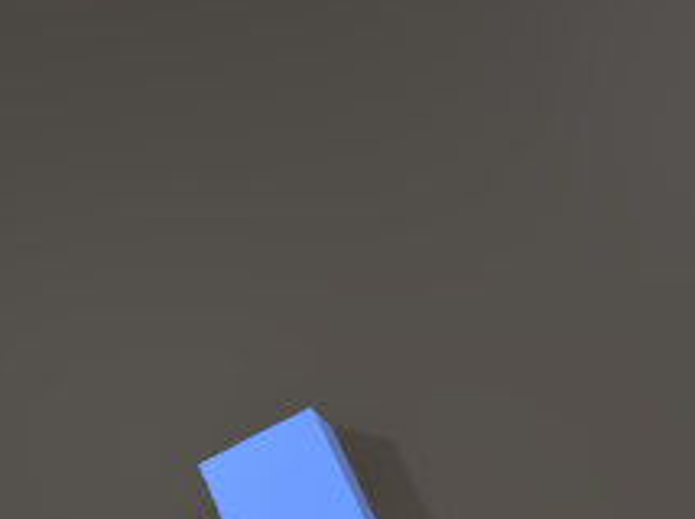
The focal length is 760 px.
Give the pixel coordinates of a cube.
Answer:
[287, 494]

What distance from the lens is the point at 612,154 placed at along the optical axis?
351mm

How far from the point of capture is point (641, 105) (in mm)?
358

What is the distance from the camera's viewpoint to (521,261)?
339 mm

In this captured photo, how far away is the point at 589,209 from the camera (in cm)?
34.3

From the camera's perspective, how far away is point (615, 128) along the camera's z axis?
0.356m

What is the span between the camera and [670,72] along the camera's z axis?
362 mm

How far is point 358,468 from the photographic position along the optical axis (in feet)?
1.034
